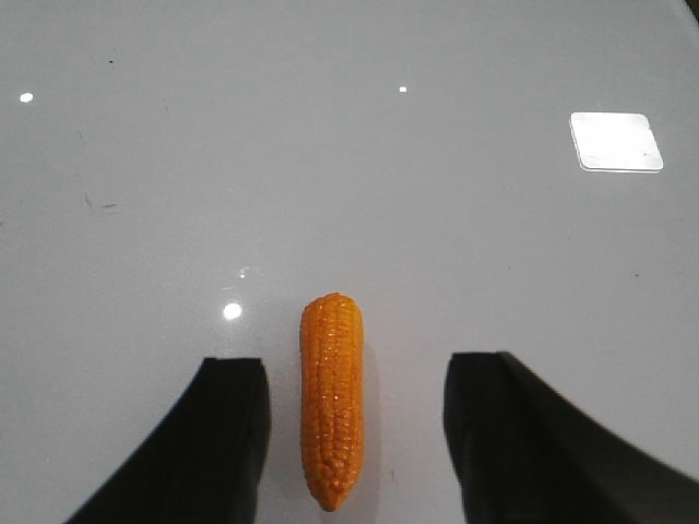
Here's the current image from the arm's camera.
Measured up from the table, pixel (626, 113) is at 0 inches.
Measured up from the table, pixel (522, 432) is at 11 inches.
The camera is 14 inches above the table.
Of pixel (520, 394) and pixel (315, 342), pixel (520, 394) is higher.
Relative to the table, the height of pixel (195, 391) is 10 inches.
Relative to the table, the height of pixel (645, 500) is 11 inches.
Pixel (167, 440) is 11 inches above the table.
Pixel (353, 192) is 0 inches above the table.
